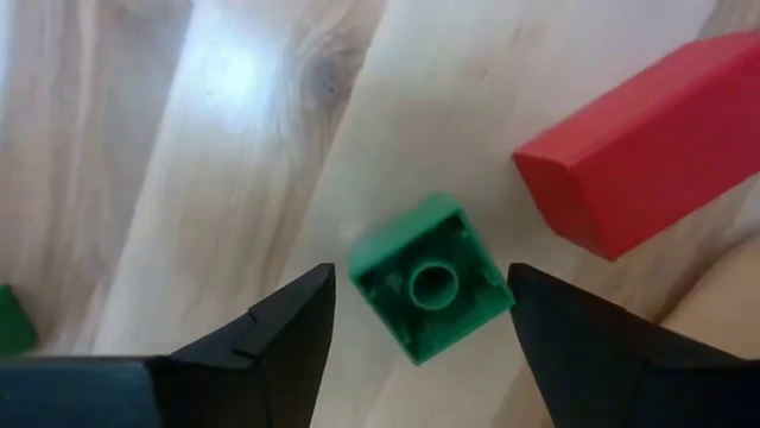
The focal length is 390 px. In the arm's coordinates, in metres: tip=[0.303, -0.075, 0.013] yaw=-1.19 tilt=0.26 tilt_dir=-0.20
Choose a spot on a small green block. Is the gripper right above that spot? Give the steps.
Small green block: pixel (430, 279)
Spot straight below the gripper: (419, 284)
Error right in the image: about 0.001 m
Error up in the image: about 0.004 m
Image right, in the arm's axes = (cos(yaw), sin(yaw)) = (cos(-1.19), sin(-1.19)) = (0.372, -0.928)
Image up, in the arm's axes = (-sin(yaw), cos(yaw)) = (0.928, 0.372)
Move = error right * image right + error up * image up = 0.001 * (0.372, -0.928) + 0.004 * (0.928, 0.372) = (0.004, 0.001) m
Goal = tip + move = (0.303, -0.075) + (0.004, 0.001) = (0.307, -0.074) m
Distance to move = sqrt(0.004^2 + 0.001^2) = 0.004 m
Lined up (within 0.02 m)? 0.004 < 0.02, so yes
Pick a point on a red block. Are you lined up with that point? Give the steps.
Red block: pixel (643, 136)
Spot straight below the gripper: (419, 284)
Error right in the image: about 0.048 m
Error up in the image: about 0.041 m
Image right, in the arm's axes = (cos(yaw), sin(yaw)) = (cos(-1.19), sin(-1.19)) = (0.372, -0.928)
Image up, in the arm's axes = (-sin(yaw), cos(yaw)) = (0.928, 0.372)
Move = error right * image right + error up * image up = 0.048 * (0.372, -0.928) + 0.041 * (0.928, 0.372) = (0.056, -0.029) m
Goal = tip + move = (0.303, -0.075) + (0.056, -0.029) = (0.359, -0.104) m
Distance to move = sqrt(0.056^2 + (-0.029)^2) = 0.063 m
Lined up (within 0.02 m)? 0.063 >= 0.02, so no
